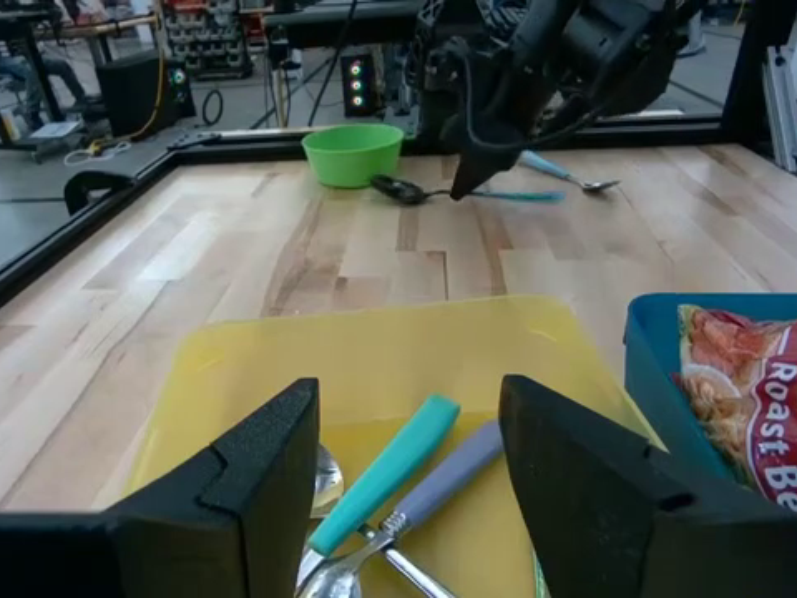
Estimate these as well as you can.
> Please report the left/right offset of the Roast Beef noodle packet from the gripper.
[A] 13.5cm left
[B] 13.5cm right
B
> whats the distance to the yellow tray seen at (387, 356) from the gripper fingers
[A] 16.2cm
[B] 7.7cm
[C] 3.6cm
A
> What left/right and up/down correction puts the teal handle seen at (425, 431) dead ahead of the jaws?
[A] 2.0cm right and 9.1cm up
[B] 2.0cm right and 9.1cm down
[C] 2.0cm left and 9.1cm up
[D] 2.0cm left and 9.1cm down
B
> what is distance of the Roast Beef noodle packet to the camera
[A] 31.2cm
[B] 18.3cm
B
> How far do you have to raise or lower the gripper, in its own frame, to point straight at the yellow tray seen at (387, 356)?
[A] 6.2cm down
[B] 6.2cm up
A
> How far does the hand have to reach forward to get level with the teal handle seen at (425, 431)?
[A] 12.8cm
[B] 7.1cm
A
